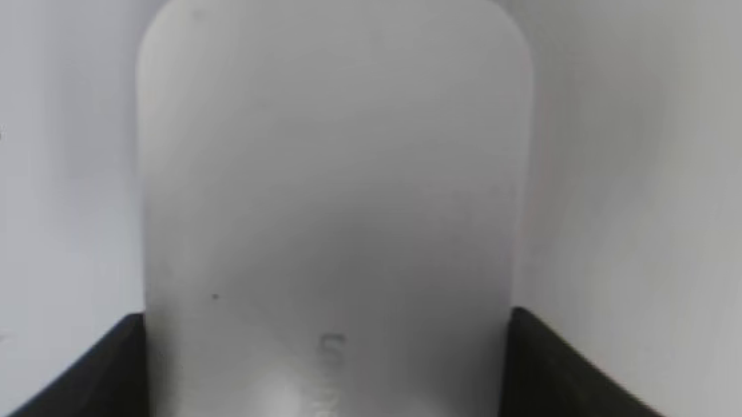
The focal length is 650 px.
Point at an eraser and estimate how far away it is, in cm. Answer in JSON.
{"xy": [328, 187], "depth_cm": 10.2}
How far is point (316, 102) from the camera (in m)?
0.100
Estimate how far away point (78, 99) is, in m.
0.161
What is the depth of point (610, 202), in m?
0.175
